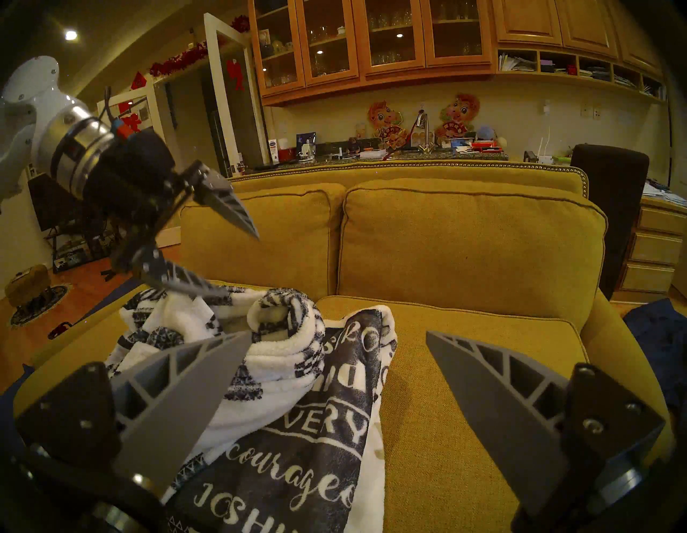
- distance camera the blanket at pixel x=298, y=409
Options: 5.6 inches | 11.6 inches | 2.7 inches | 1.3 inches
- 11.6 inches
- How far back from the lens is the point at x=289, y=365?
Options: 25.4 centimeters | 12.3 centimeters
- 25.4 centimeters
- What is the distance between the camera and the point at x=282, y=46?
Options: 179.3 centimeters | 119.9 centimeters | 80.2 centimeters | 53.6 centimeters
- 179.3 centimeters
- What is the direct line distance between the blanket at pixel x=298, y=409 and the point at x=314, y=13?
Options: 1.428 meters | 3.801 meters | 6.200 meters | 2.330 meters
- 2.330 meters
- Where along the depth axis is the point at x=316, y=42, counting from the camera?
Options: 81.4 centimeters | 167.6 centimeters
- 167.6 centimeters
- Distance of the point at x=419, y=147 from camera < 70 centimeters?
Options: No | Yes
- No
